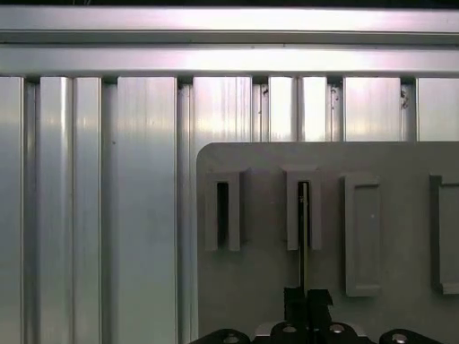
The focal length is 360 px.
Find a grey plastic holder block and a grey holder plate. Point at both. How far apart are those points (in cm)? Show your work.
Grey plastic holder block: at (454, 198), depth ~ 17.4 cm
Grey holder plate: at (421, 231), depth ~ 18.2 cm
Offset in the image plane ~ 2.2 cm
Depth offset = 18.2 - 17.4 = 0.8 cm
Distance = sqrt(offset in the image plane**2 + depth offset**2) = sqrt(2.2**2 + 0.8**2) = 2.3 cm
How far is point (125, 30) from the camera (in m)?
0.186
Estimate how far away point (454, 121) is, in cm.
19.1
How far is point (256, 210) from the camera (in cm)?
18.0
